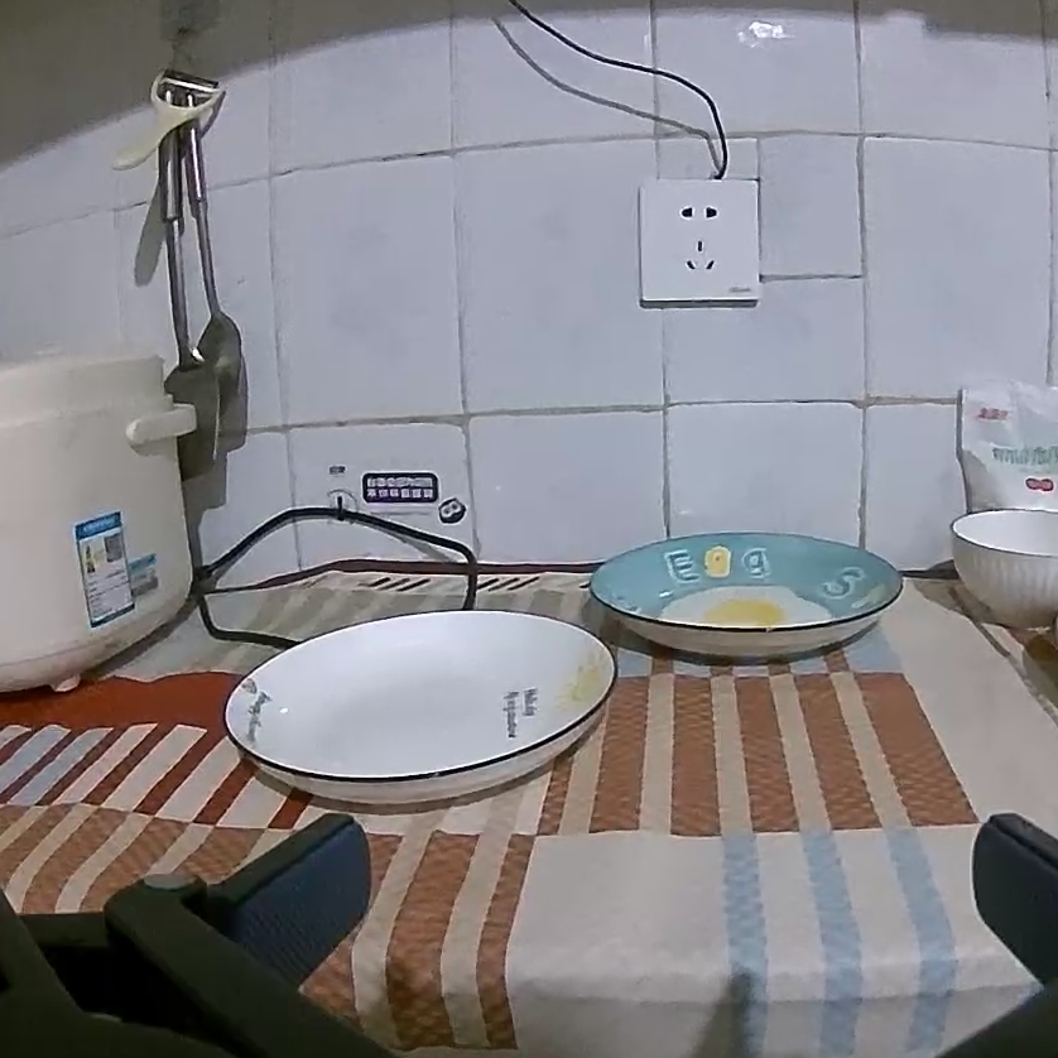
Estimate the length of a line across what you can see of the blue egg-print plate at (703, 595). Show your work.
Actual size ≈ 19.6 cm
Edge pixels: (595, 596), (897, 596)
Size in pixels = 897 − 595 = 302 px
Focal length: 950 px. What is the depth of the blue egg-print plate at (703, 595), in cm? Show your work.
Depth = focal length × actual size ÷ size in pixels = 950 × 19.6 ÷ 302 = 61.7 cm
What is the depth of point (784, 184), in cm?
64.5
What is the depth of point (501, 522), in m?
0.734
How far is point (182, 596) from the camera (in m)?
0.647
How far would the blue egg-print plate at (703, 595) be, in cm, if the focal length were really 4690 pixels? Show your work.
Depth = focal length × actual size ÷ size in pixels = 4690 × 19.6 ÷ 302 = 304.4 cm
